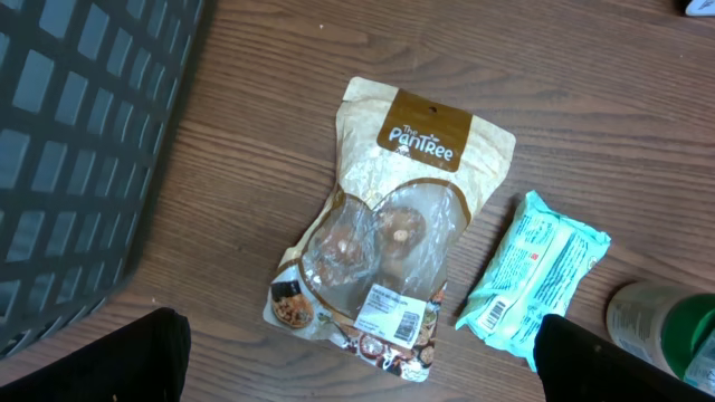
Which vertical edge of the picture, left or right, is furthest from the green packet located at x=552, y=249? left
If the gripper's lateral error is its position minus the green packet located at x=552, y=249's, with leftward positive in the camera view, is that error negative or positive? positive
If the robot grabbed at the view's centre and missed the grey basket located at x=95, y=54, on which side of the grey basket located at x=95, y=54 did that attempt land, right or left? right
